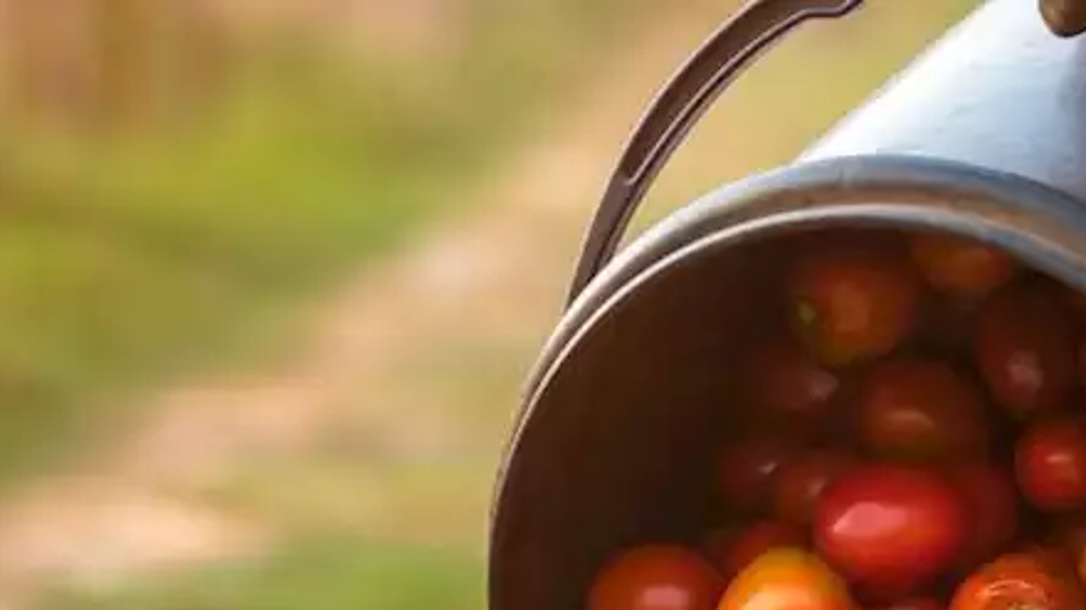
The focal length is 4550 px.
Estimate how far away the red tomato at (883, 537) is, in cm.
341.0
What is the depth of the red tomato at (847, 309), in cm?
345.7
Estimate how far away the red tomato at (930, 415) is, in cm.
351.2
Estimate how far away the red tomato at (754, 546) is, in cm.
355.5
